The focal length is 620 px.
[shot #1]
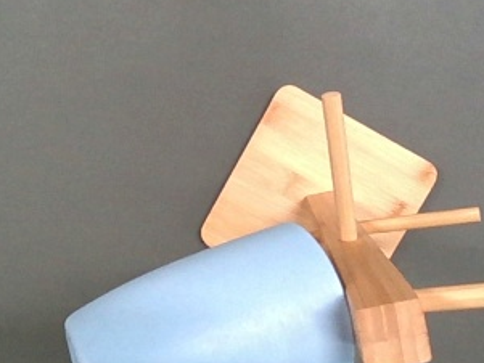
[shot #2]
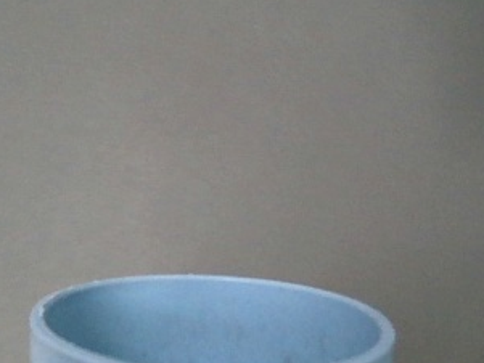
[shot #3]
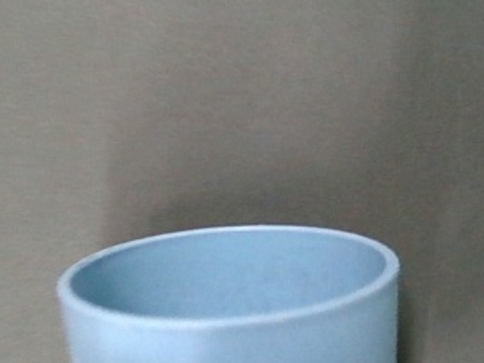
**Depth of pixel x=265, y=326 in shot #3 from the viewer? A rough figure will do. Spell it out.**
Twelve centimetres

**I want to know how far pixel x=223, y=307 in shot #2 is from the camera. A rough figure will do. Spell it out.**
Eighteen centimetres

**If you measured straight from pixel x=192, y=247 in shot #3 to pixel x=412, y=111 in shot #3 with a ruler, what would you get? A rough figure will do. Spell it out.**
Eight centimetres

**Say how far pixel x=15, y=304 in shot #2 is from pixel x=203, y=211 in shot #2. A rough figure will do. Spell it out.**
Seventeen centimetres

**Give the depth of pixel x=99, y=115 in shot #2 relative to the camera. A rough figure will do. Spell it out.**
Forty-four centimetres

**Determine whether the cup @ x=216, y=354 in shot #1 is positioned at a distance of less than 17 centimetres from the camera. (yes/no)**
No

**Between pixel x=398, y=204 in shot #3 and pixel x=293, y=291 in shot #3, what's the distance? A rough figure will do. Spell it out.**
Four centimetres

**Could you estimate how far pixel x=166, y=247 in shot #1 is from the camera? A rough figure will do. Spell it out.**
Fifty-eight centimetres

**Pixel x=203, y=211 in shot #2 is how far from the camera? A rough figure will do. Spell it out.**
Forty-five centimetres

